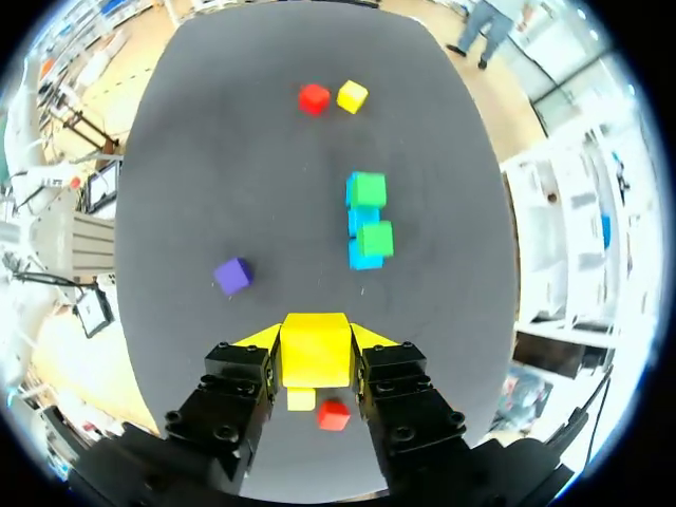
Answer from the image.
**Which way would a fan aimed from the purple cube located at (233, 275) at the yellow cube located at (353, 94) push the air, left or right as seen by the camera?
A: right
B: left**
A

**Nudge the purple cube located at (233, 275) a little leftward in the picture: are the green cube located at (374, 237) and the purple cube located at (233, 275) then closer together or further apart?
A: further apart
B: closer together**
A

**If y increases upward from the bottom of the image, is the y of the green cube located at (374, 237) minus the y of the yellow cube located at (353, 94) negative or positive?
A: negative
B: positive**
A

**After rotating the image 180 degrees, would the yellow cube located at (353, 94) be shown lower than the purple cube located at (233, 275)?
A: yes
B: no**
A

